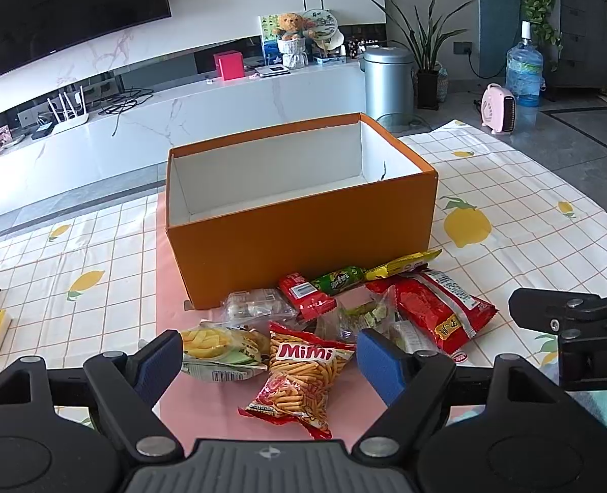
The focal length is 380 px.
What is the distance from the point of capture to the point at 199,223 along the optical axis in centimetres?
34.9

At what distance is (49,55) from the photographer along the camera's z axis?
1348 millimetres

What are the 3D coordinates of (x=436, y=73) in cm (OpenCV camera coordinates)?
(78.2, -98.6, 192.9)

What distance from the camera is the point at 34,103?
1.529 meters

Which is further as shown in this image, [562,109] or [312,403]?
[562,109]

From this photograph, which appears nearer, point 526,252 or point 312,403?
point 312,403

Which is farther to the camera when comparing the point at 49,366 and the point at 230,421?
the point at 49,366

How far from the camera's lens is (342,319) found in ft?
1.113

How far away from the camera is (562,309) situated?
0.123 metres

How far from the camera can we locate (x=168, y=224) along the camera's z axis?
1.174 feet

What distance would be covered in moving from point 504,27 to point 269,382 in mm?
2851

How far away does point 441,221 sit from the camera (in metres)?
0.515

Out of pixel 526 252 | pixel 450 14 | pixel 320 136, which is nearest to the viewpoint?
pixel 526 252

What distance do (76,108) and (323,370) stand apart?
1924 mm

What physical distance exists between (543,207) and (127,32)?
6.172 ft

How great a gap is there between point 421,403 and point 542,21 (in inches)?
115.97

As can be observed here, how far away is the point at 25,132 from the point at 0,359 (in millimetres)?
1813

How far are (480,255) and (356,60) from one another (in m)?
1.736

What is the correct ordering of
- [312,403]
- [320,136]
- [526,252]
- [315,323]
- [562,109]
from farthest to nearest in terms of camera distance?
[562,109] > [320,136] > [526,252] > [315,323] > [312,403]

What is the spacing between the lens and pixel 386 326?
1.103 feet

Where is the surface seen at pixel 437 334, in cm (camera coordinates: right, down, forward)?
(12.5, 8.0, 33.0)

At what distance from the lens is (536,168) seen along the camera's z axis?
62.8 centimetres

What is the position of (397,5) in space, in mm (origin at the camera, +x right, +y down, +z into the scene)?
(581, -1406, 1854)
